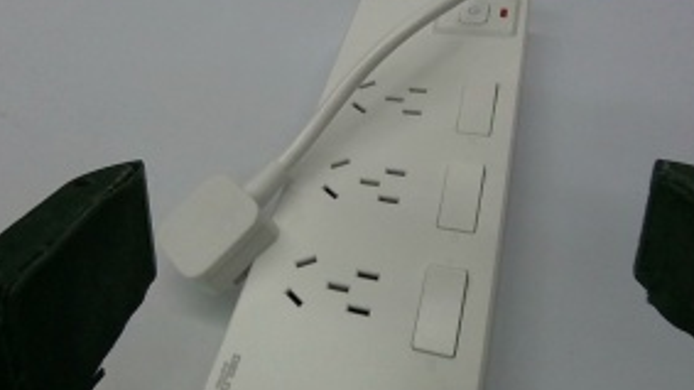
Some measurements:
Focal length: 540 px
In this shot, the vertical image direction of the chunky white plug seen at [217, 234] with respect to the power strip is up.
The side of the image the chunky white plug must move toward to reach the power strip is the right.
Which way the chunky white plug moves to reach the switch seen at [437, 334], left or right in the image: right.
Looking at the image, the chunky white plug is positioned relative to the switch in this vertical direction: up.
